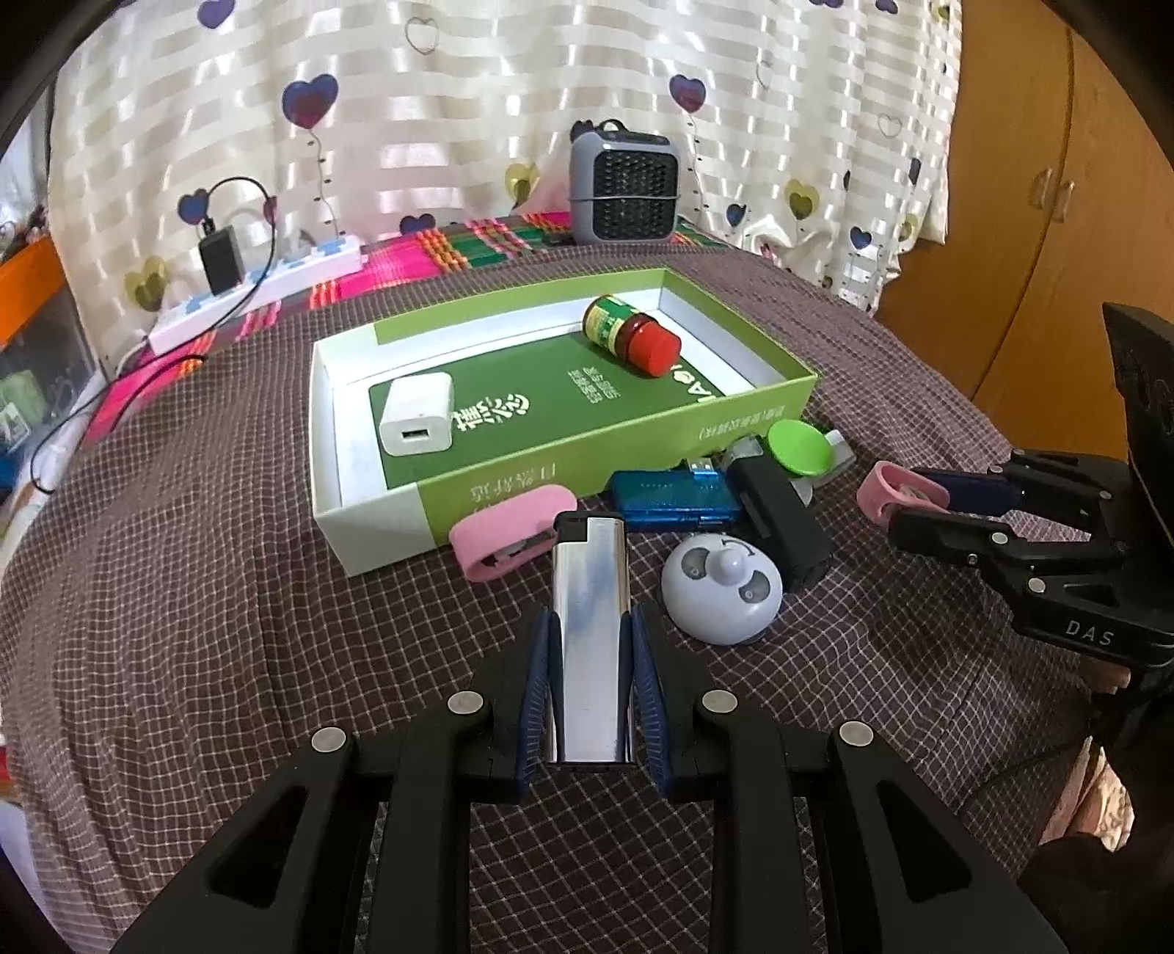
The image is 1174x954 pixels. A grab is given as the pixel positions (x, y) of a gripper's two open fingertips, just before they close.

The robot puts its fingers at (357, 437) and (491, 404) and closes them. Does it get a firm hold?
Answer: Yes

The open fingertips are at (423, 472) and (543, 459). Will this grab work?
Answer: No

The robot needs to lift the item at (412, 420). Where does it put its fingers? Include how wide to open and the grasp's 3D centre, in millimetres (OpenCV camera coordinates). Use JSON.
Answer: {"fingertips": [[372, 430], [475, 417]], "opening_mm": 54, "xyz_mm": [-81, -37, 212]}

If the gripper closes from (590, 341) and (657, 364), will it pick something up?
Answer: No

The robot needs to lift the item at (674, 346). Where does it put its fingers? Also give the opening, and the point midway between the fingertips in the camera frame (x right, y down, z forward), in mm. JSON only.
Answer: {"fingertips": [[567, 332], [690, 374]], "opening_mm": 82, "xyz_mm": [24, -88, 260]}

